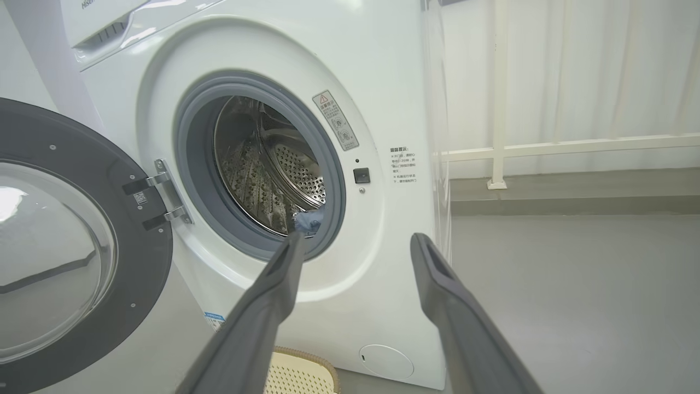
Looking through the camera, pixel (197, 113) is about 43.5cm away.
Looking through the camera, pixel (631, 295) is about 65.2cm away.
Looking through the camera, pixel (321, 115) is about 36.3cm away.
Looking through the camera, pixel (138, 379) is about 71.2cm away.
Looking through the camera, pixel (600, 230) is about 90.7cm away.
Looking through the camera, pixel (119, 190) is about 46.5cm away.
